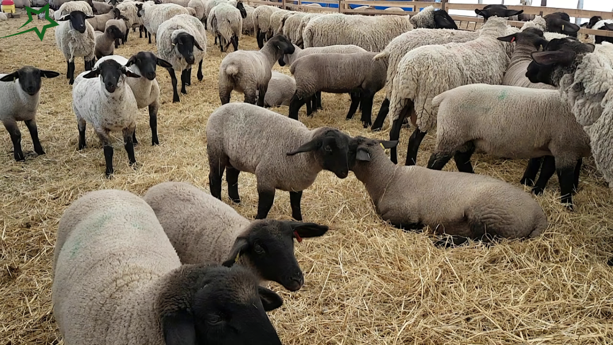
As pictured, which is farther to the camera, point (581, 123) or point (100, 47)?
point (100, 47)

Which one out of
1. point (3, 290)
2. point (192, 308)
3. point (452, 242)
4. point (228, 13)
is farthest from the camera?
point (228, 13)

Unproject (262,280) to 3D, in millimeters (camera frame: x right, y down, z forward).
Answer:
(-247, 602, 2383)

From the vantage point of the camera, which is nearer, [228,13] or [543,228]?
[543,228]

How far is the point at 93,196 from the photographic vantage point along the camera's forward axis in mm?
2533

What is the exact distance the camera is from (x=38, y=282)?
123 inches

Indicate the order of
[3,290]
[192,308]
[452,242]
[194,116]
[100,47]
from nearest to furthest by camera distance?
[192,308], [3,290], [452,242], [194,116], [100,47]

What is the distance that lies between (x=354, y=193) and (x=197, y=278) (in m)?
3.29

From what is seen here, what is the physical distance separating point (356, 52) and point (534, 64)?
3.61 m

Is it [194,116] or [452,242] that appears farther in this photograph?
[194,116]

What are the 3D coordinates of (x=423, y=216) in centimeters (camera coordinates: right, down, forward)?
(108, 41, 397)

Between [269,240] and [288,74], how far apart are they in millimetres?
9187

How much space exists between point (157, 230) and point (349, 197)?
103 inches

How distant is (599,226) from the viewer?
156 inches

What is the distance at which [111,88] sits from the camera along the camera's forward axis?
4953mm

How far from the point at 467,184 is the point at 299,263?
5.65 ft

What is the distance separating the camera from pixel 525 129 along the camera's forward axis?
4262 millimetres

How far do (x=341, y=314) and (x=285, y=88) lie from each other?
19.8 ft

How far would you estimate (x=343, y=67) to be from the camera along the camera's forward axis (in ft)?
22.8

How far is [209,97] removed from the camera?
8812 millimetres

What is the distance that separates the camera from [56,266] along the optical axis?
2350 mm

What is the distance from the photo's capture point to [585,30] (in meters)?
7.36

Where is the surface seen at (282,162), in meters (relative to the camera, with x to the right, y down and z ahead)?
(-0.21, -0.09, 3.88)
